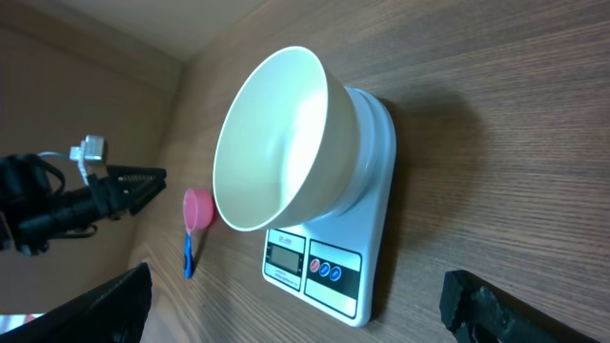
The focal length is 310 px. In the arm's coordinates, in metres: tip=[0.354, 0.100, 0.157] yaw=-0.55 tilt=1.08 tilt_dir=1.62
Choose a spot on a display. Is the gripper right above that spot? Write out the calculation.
Display: at (284, 257)
Going straight down, the gripper lands at: (490, 291)
Offset right in the picture ≈ -0.192 m
Offset up in the picture ≈ 0.036 m
Picture right, in the arm's axes = (cos(yaw), sin(yaw)) = (cos(-0.55), sin(-0.55)) = (0.853, -0.523)
Picture up, in the arm's axes = (-sin(yaw), cos(yaw)) = (0.523, 0.853)
Move = offset right · picture right + offset up · picture up = -0.192 · (0.853, -0.523) + 0.036 · (0.523, 0.853) = (-0.145, 0.131) m
Goal = tip + move = (0.354, 0.100) + (-0.145, 0.131) = (0.209, 0.231) m
Distance to move = √((-0.145)² + 0.131²) = 0.195 m
Lined up (within 0.02 m)? 0.195 ≥ 0.02, so no
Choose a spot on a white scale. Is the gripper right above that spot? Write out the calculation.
White scale: at (320, 252)
Going straight down, the gripper lands at: (490, 291)
Offset right in the picture ≈ -0.135 m
Offset up in the picture ≈ 0.036 m
Picture right, in the arm's axes = (cos(yaw), sin(yaw)) = (cos(-0.55), sin(-0.55)) = (0.853, -0.523)
Picture up, in the arm's axes = (-sin(yaw), cos(yaw)) = (0.523, 0.853)
Move = offset right · picture right + offset up · picture up = -0.135 · (0.853, -0.523) + 0.036 · (0.523, 0.853) = (-0.096, 0.101) m
Goal = tip + move = (0.354, 0.100) + (-0.096, 0.101) = (0.258, 0.201) m
Distance to move = √((-0.096)² + 0.101²) = 0.139 m
Lined up (within 0.02 m)? 0.139 ≥ 0.02, so no
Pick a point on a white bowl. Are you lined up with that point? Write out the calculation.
White bowl: at (287, 149)
Going straight down, the gripper lands at: (490, 291)
Offset right in the picture ≈ -0.164 m
Offset up in the picture ≈ 0.149 m
Picture right, in the arm's axes = (cos(yaw), sin(yaw)) = (cos(-0.55), sin(-0.55)) = (0.853, -0.523)
Picture up, in the arm's axes = (-sin(yaw), cos(yaw)) = (0.523, 0.853)
Move = offset right · picture right + offset up · picture up = -0.164 · (0.853, -0.523) + 0.149 · (0.523, 0.853) = (-0.062, 0.213) m
Goal = tip + move = (0.354, 0.100) + (-0.062, 0.213) = (0.292, 0.313) m
Distance to move = √((-0.062)² + 0.213²) = 0.222 m
Lined up (within 0.02 m)? 0.222 ≥ 0.02, so no
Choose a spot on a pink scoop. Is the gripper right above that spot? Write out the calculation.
Pink scoop: at (197, 204)
Going straight down, the gripper lands at: (490, 291)
Offset right in the picture ≈ -0.399 m
Offset up in the picture ≈ 0.136 m
Picture right, in the arm's axes = (cos(yaw), sin(yaw)) = (cos(-0.55), sin(-0.55)) = (0.853, -0.523)
Picture up, in the arm's axes = (-sin(yaw), cos(yaw)) = (0.523, 0.853)
Move = offset right · picture right + offset up · picture up = -0.399 · (0.853, -0.523) + 0.136 · (0.523, 0.853) = (-0.269, 0.325) m
Goal = tip + move = (0.354, 0.100) + (-0.269, 0.325) = (0.085, 0.425) m
Distance to move = √((-0.269)² + 0.325²) = 0.422 m
Lined up (within 0.02 m)? 0.422 ≥ 0.02, so no
